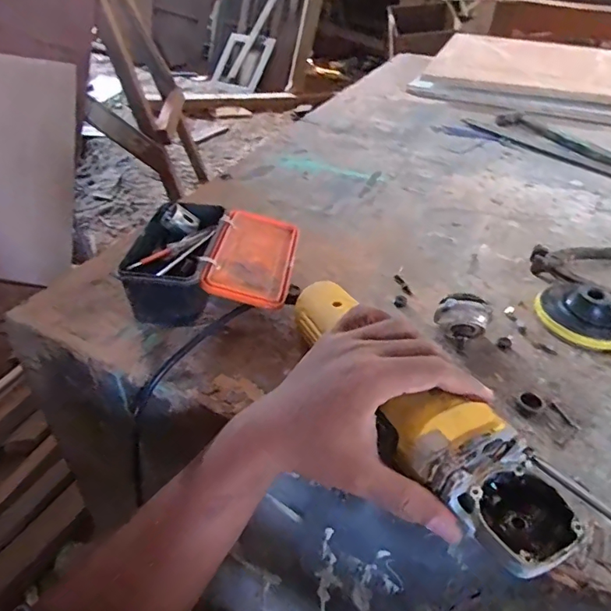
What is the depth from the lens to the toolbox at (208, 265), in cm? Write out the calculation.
Edges: (118, 266), (293, 266)
Actual size across the line of sight ~ 17.7 cm
Apparent size = 293 - 118 = 175 px
Focal length ~ 470 px
Distance from the camera = focal length * actual size / apparent size = 470 * 17.7 / 175 = 47.5 cm
